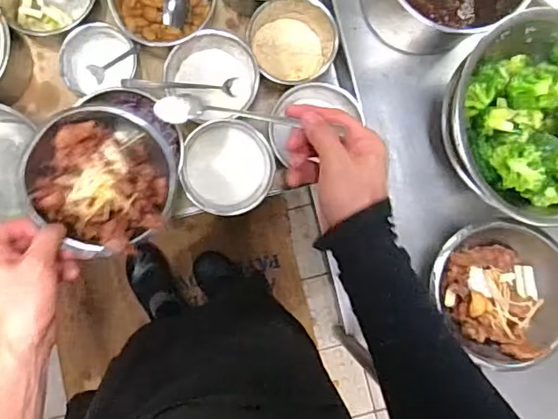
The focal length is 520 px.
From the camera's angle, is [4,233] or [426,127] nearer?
[4,233]

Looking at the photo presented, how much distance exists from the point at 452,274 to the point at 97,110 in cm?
46.1

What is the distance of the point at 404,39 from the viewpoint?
632mm

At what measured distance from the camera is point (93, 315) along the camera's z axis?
142.4 centimetres

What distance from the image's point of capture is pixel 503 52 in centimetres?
62.3

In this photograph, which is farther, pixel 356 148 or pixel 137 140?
pixel 137 140

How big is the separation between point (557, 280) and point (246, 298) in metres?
0.96

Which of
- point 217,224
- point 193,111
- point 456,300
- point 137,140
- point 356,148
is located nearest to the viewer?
point 356,148

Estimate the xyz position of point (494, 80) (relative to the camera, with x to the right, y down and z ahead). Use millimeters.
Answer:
(233, -143, 589)

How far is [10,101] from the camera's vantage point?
70.2cm

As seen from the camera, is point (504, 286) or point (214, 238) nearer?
point (504, 286)

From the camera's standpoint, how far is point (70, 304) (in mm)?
1405

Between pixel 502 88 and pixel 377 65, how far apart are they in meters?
0.16

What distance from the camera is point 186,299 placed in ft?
4.76

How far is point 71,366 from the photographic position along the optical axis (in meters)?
1.41

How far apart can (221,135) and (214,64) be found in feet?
0.32

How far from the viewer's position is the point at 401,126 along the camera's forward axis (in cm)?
68.4

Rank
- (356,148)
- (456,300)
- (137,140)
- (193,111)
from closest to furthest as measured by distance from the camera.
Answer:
(356,148)
(193,111)
(137,140)
(456,300)

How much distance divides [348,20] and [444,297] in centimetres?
36.7

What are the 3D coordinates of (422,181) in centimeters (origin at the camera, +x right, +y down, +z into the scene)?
(17.9, -3.8, 68.6)

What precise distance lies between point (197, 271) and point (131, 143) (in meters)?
0.91

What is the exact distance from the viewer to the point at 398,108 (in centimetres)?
68.5

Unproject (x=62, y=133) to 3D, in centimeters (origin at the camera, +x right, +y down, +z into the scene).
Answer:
(-23.6, -8.4, 54.6)
